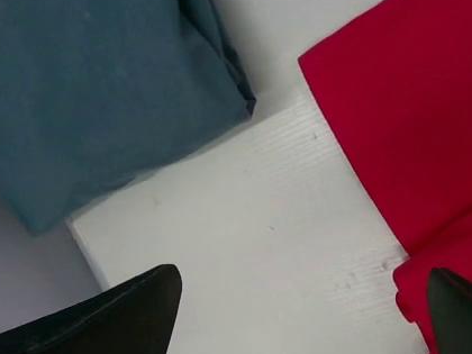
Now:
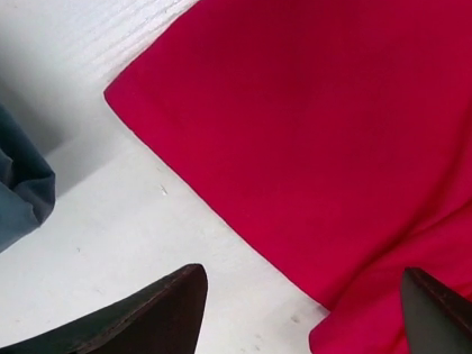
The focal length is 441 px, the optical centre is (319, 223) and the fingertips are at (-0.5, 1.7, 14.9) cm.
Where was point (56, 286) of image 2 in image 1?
[223, 197]
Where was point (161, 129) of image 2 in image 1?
[327, 88]
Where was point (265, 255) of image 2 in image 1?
[375, 201]
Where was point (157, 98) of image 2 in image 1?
[330, 66]
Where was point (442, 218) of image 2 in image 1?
out of view
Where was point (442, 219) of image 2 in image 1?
out of view
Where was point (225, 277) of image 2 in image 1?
[340, 214]
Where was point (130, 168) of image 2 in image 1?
[298, 115]
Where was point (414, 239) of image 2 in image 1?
out of view
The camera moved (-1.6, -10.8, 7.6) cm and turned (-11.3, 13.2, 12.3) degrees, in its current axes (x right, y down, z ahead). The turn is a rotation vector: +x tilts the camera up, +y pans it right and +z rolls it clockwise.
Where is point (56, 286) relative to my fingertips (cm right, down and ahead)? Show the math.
Match in image 1: (223, 197)
Lens distortion: small
Corrected for the turn = (223, 197) rotated by (11.3, -13.2, -12.3) degrees = (91, 137)
Parallax in y = 137 − 286 = -149 px
Pixels from centre = 137 − 223 = -86 px
Depth = (focal length × move down − pixels from centre × move ahead) ÷ parallax = (441 × (-10.8) − (-86) × 7.6) ÷ (-149) = (-4762.8 − (-653.6)) ÷ (-149) = -4109.2 ÷ (-149) = 27.6 cm
Right of the camera = (x − centre x) × depth ÷ focal length = (56 − 319) × 27.6 ÷ 441 = -16.5 cm
Down from the camera = (y − centre y) × depth ÷ focal length = (286 − 223) × 27.6 ÷ 441 = 3.9 cm
Offset = (right, down, depth) − fingertips = (-16.5, 3.9, 27.6) − (-0.5, 1.7, 14.9) = (-16.0, 2.2, 12.7) cm
Would closing now pinch that exact spot? no
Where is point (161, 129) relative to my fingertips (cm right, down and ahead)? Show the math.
Match in image 1: (327, 88)
Lens distortion: small
Corrected for the turn = (327, 88) rotated by (11.3, -13.2, -12.3) degrees = (177, -7)
Parallax in y = -7 − 129 = -136 px
Pixels from centre = -7 − 223 = -230 px
Depth = (focal length × move down − pixels from centre × move ahead) ÷ parallax = (441 × (-10.8) − (-230) × 7.6) ÷ (-136) = (-4762.8 − (-1748)) ÷ (-136) = -3014.8 ÷ (-136) = 22.2 cm
Right of the camera = (x − centre x) × depth ÷ focal length = (161 − 319) × 22.2 ÷ 441 = -8.0 cm
Down from the camera = (y − centre y) × depth ÷ focal length = (129 − 223) × 22.2 ÷ 441 = -4.7 cm
Offset = (right, down, depth) − fingertips = (-8.0, -4.7, 22.2) − (-0.5, 1.7, 14.9) = (-7.5, -6.4, 7.3) cm
Would closing now pinch that exact spot? no
